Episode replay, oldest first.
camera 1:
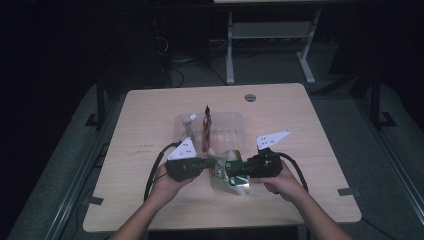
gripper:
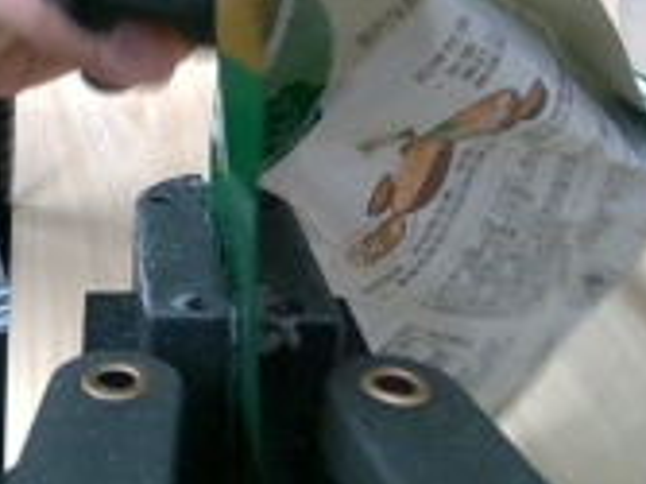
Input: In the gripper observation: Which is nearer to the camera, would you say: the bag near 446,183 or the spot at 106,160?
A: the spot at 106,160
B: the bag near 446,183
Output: B
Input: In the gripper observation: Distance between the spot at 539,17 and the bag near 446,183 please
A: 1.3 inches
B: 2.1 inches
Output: A
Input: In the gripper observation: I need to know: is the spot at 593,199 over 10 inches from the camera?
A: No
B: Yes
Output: A
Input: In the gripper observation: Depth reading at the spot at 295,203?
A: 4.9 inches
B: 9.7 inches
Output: A
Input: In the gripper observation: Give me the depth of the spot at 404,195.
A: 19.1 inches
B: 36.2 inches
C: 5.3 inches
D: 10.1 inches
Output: C
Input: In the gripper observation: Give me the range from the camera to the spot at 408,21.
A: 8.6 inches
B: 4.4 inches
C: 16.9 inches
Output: B
